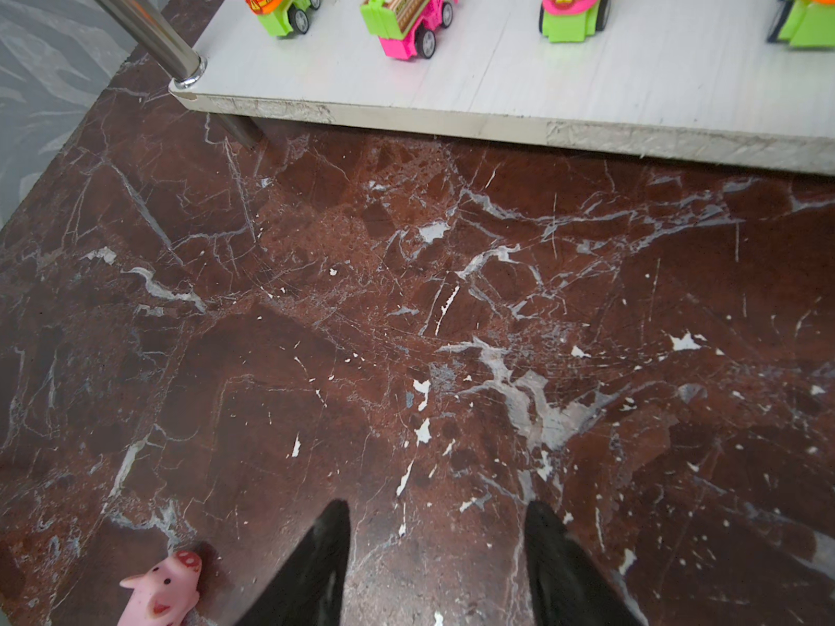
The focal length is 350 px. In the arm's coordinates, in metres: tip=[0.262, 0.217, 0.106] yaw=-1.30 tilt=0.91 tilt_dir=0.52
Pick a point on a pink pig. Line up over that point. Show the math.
Pink pig: pixel (165, 596)
Going straight down, the gripper lands at: (488, 497)
Error right in the picture ~ -0.173 m
Error up in the picture ~ -0.044 m
Picture right, in the arm's axes = (cos(yaw), sin(yaw)) = (cos(-1.30), sin(-1.30)) = (0.267, -0.964)
Picture up, in the arm's axes = (-sin(yaw), cos(yaw)) = (0.964, 0.267)
Move = error right * picture right + error up * picture up = -0.173 * (0.267, -0.964) + (-0.044) * (0.964, 0.267) = (-0.089, 0.155) m
Goal = tip + move = (0.262, 0.217) + (-0.089, 0.155) = (0.173, 0.372) m
Length of the move = sqrt((-0.089)**2 + 0.155**2) = 0.179 m
Lined up before the move (within 0.02 m)? 0.179 >= 0.02, so no
